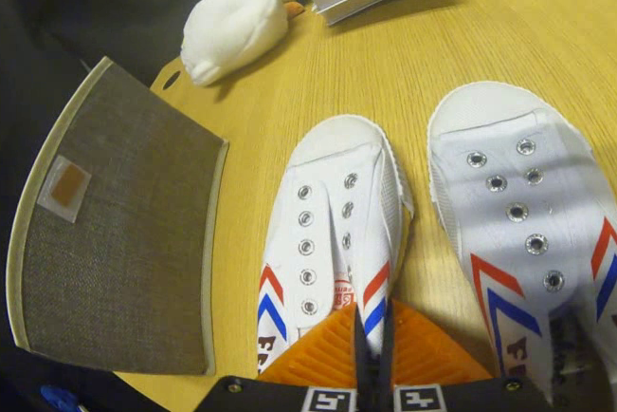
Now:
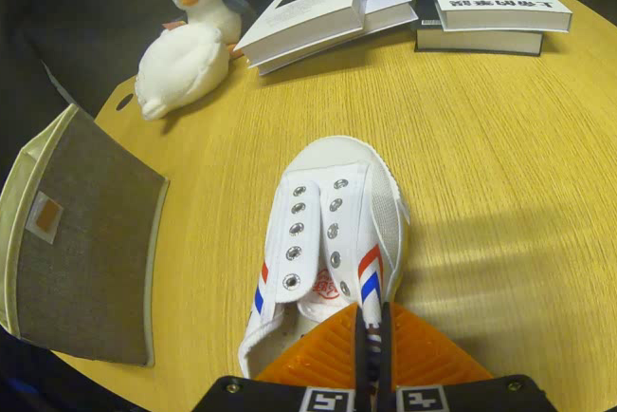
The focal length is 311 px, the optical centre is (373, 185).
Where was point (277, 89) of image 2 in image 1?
[353, 35]
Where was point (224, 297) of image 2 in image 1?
hidden
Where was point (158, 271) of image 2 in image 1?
[218, 255]
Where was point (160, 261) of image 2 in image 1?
[220, 243]
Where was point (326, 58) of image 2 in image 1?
[407, 0]
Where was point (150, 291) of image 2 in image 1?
[207, 282]
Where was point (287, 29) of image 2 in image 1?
out of view
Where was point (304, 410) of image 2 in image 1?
on the gripper
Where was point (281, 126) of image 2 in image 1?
[369, 70]
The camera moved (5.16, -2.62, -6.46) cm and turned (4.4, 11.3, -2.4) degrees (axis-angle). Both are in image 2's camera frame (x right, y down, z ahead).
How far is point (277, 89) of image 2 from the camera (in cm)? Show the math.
In image 1: (353, 35)
Lens distortion: too large to triangulate
Depth: about 38.1 cm
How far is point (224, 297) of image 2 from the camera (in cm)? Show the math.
In image 1: hidden, so can't triangulate
Depth: about 25.2 cm
